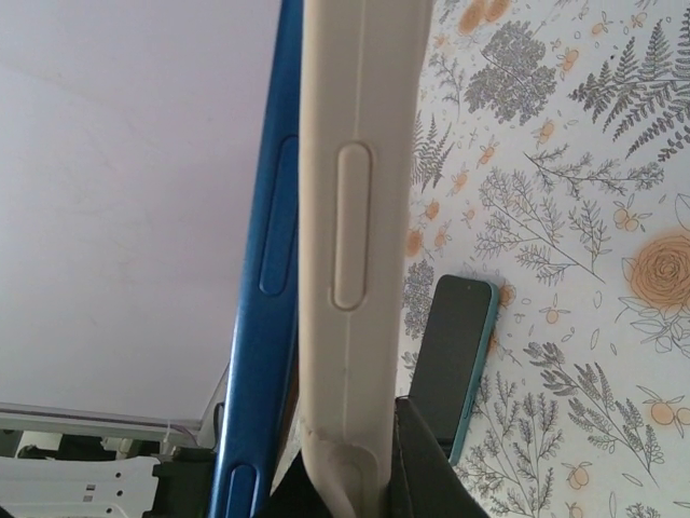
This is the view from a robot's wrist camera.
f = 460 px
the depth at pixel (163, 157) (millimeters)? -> Around 660 mm
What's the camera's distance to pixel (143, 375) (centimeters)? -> Around 84.8 cm
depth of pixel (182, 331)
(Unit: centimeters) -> Around 82.4 cm
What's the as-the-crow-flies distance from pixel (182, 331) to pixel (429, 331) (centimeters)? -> Around 55.9 cm
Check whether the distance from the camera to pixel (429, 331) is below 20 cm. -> No
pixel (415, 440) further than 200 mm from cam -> No
